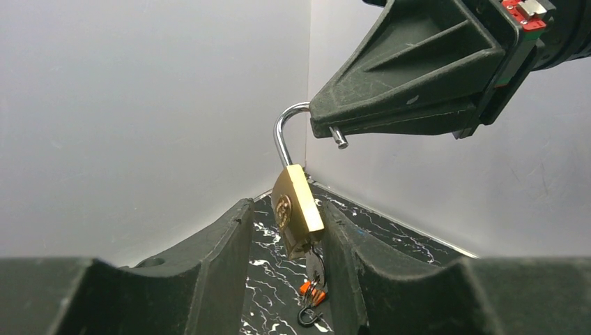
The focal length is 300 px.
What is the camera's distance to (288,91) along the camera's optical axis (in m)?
0.825

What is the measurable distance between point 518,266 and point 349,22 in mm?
789

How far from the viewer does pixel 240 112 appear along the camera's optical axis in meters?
0.728

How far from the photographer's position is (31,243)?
489 mm

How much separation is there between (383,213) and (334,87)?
0.698 meters

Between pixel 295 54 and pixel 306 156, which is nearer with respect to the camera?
pixel 295 54

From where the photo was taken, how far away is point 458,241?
2.246 feet

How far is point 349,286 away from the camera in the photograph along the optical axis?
0.076 meters

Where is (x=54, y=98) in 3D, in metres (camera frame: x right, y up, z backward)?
(-0.360, 0.111, -0.456)

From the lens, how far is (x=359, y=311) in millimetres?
65

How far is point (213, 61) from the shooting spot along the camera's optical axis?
2.081ft

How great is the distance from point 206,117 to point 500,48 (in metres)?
0.611

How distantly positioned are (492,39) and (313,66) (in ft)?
2.488

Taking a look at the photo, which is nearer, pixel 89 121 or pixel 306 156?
pixel 89 121

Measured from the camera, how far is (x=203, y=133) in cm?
67.0

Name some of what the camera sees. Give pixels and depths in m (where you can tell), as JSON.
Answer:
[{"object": "brass padlock", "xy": [296, 209], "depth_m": 0.122}, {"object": "dark-headed key", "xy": [315, 268]}]

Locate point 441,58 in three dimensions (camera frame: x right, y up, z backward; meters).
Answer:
(0.070, 0.052, -0.139)

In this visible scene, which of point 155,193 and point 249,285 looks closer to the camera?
point 249,285
